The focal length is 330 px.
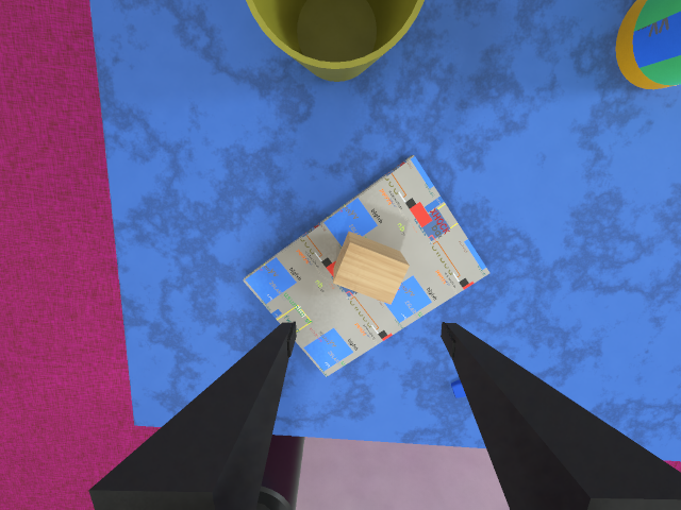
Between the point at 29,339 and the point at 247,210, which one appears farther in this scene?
the point at 29,339

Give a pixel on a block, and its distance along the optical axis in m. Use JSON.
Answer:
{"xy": [369, 268], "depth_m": 0.240}

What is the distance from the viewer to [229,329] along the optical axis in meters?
0.308

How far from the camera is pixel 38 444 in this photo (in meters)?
1.219

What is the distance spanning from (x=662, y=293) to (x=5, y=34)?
1413 millimetres

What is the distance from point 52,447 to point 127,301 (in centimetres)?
142.6

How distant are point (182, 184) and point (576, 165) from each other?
1.043 ft

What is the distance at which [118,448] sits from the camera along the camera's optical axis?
4.017 ft

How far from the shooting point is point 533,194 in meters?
0.275

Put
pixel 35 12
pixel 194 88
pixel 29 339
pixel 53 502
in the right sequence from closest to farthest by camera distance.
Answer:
1. pixel 194 88
2. pixel 35 12
3. pixel 29 339
4. pixel 53 502

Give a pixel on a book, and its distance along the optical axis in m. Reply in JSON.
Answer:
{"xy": [351, 316], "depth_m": 0.294}

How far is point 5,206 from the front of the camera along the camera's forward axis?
0.981 m

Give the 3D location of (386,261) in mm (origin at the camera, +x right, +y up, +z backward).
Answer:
(33, -5, -239)

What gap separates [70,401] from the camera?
116.7 centimetres

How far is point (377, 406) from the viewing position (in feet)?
1.087

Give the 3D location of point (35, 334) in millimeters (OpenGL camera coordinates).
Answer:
(-999, -260, -1096)

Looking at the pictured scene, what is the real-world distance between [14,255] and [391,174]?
1288 millimetres

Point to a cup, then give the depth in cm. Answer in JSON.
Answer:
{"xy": [335, 31], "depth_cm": 23.9}

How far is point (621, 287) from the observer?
297 mm

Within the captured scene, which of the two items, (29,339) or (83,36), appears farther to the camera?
(29,339)
